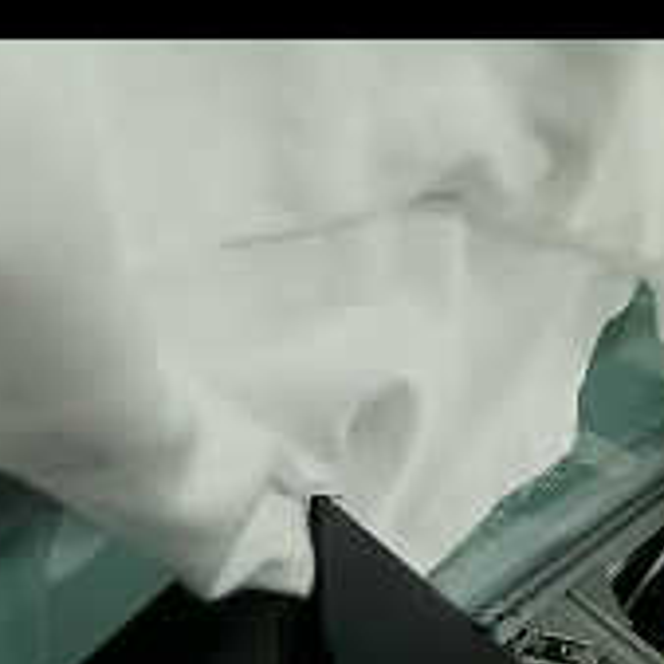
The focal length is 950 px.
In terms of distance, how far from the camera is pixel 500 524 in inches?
12.76

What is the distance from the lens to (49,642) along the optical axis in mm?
162

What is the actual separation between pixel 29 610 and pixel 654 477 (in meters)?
0.403

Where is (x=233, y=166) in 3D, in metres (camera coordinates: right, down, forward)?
(-0.013, -0.022, 0.127)

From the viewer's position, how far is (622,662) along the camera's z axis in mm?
395

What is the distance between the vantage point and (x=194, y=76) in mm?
115

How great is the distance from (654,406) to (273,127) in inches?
12.14

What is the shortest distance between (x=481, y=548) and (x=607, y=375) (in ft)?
0.239

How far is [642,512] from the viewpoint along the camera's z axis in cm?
49.2

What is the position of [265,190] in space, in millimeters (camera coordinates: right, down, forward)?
(-9, -20, 134)

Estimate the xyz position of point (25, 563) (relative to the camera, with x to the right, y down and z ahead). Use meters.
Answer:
(-0.047, 0.036, 0.144)

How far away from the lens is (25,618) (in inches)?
6.00

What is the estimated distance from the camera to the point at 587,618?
402 mm

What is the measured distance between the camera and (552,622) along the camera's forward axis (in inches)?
15.29

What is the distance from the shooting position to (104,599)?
6.51 inches
